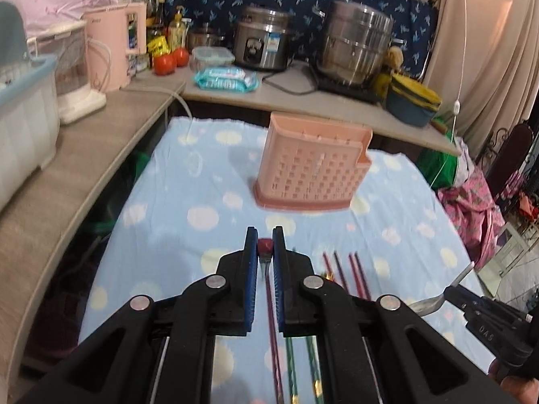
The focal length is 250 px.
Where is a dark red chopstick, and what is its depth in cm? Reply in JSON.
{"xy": [359, 288], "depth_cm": 32.2}
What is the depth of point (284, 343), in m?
0.25
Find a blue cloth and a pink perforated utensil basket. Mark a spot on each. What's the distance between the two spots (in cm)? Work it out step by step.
Blue cloth: pixel (189, 212), depth ≈ 37.6 cm
Pink perforated utensil basket: pixel (314, 164), depth ≈ 37.2 cm
Difference across the image ≈ 21.0 cm
Depth difference = 37.6 - 37.2 = 0.4 cm
Distance = √(difference across the image² + depth difference²) = √(21.0² + 0.4²) = 21.0 cm
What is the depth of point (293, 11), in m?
1.03
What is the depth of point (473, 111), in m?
1.04
